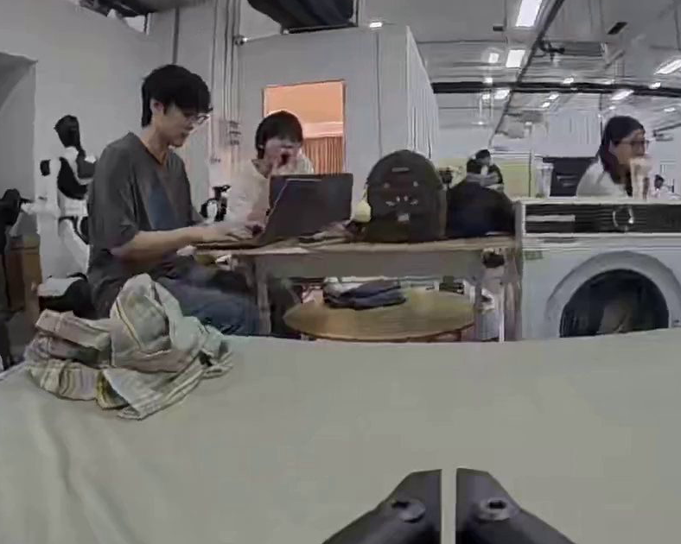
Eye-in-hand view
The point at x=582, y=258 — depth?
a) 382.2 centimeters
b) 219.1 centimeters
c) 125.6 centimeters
c) 125.6 centimeters
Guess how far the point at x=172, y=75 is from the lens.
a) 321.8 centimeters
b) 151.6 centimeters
b) 151.6 centimeters
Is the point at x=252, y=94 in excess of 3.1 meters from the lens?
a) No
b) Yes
b) Yes
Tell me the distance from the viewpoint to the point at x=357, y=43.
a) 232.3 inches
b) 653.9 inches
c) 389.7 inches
a) 232.3 inches
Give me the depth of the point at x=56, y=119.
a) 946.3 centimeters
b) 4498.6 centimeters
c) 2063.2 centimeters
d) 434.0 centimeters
d) 434.0 centimeters
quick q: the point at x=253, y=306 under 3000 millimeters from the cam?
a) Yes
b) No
a) Yes
